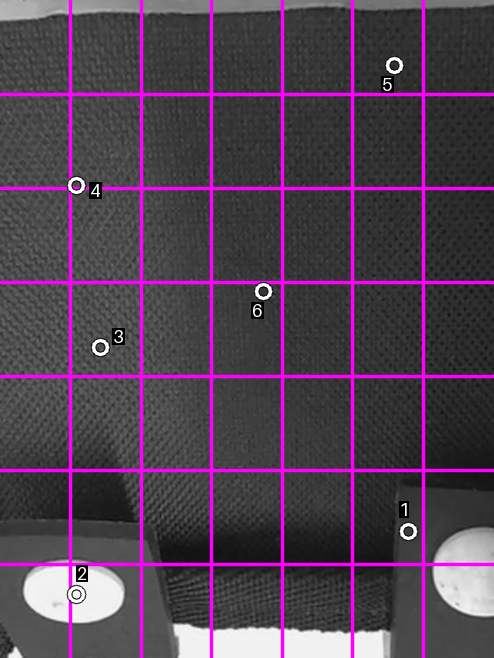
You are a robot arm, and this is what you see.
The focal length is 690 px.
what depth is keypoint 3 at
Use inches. 4.3
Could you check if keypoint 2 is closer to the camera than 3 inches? No
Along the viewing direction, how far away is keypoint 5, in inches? 3.9
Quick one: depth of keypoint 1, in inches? 3.8
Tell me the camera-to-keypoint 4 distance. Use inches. 4.1
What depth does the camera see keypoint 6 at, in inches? 4.1
